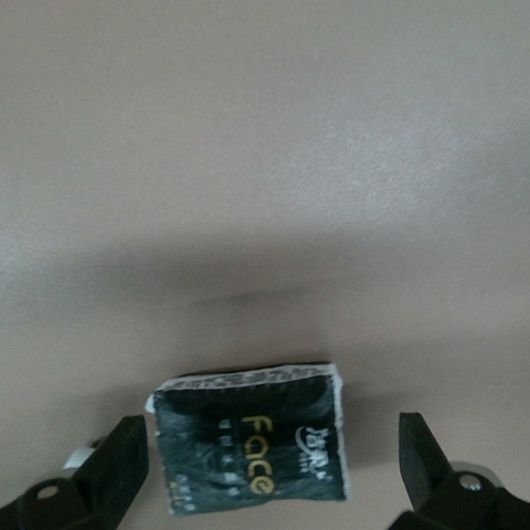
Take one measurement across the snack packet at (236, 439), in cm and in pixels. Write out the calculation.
Physical size ≈ 7.0 cm
Edge pixels: (159, 447), (341, 430)
Size in the image = √((341 - 159)² + (447 - 430)²) = 183 px
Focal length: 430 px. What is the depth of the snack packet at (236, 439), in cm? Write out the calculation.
Depth = focal length · physical size / size in the image = 430 · 7.0 / 183 = 16.4 cm
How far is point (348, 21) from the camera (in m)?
0.173
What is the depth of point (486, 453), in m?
0.194
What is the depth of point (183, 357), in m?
0.189
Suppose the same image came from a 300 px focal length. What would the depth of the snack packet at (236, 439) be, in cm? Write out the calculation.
Depth = focal length · physical size / size in the image = 300 · 7.0 / 183 = 11.5 cm
